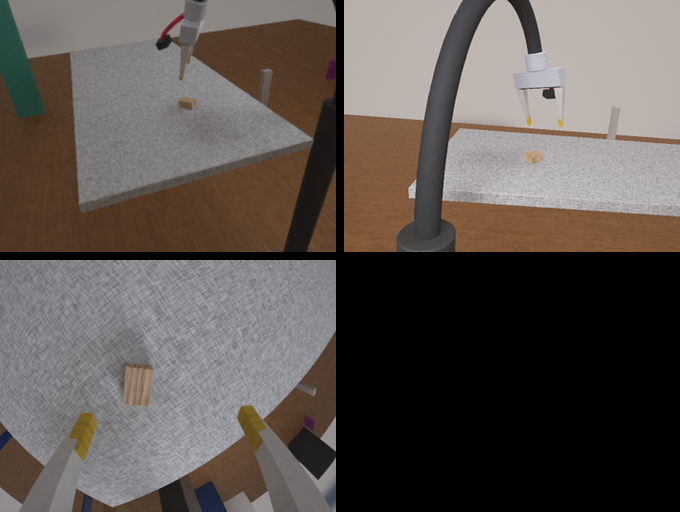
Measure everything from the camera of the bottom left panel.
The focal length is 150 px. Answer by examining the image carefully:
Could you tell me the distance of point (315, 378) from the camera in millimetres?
1587

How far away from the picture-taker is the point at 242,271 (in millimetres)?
175

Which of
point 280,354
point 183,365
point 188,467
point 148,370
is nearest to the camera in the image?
point 148,370

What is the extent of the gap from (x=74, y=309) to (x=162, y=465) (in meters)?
0.31

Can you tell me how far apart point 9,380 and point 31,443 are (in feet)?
0.45

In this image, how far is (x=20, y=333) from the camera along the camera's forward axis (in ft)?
0.48

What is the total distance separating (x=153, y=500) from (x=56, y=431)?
2.20 metres

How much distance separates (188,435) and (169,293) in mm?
230

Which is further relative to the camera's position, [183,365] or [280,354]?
[280,354]

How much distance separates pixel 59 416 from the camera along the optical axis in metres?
0.20

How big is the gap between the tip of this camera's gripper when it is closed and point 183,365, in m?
0.13

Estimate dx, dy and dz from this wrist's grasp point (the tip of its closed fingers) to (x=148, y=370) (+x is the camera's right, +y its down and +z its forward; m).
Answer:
(-0.023, -0.040, 0.082)

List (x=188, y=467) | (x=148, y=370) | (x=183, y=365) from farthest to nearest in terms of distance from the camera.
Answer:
(x=188, y=467), (x=183, y=365), (x=148, y=370)

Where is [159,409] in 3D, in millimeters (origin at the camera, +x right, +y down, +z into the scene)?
(-13, 36, 232)

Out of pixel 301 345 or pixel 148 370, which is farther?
pixel 301 345

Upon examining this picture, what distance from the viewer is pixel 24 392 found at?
178 mm

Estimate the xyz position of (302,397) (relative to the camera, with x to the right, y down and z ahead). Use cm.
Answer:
(202.2, 17.1, 163.6)

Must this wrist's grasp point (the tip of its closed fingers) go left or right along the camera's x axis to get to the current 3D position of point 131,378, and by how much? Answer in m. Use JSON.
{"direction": "left", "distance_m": 0.043}

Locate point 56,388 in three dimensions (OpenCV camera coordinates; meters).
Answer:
(-0.171, 0.004, 0.189)

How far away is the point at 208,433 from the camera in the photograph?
0.27m

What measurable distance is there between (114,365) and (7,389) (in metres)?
0.23

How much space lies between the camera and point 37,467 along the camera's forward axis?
48.96 inches

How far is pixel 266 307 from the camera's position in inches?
8.02

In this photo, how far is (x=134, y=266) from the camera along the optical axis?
6.07 inches

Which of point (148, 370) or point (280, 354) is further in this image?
point (280, 354)

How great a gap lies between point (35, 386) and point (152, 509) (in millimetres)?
2597

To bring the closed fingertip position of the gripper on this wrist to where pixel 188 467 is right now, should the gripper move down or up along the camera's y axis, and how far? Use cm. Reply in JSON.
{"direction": "down", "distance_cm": 15.4}
